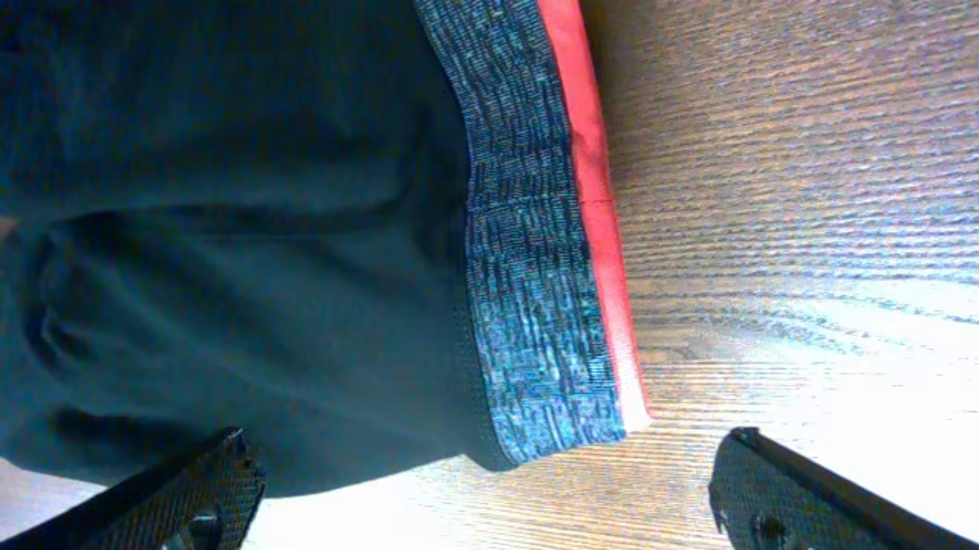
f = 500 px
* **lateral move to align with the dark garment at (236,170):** left by 0.094 m
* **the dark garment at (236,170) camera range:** 0.186 m
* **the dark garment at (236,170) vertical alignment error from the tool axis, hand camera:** up by 0.029 m
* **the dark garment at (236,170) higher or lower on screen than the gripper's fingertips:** higher
